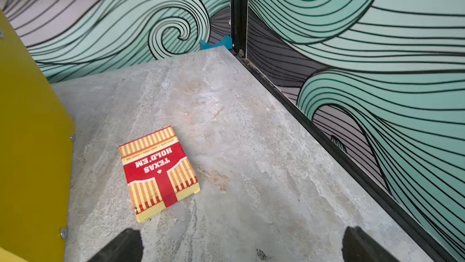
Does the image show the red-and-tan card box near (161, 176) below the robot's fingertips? No.
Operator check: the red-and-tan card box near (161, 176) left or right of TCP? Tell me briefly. Confirmed: left.
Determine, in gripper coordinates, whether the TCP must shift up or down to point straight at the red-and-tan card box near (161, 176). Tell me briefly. Move down.
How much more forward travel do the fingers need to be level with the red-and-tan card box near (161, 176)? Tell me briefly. Roughly 11.1 cm.
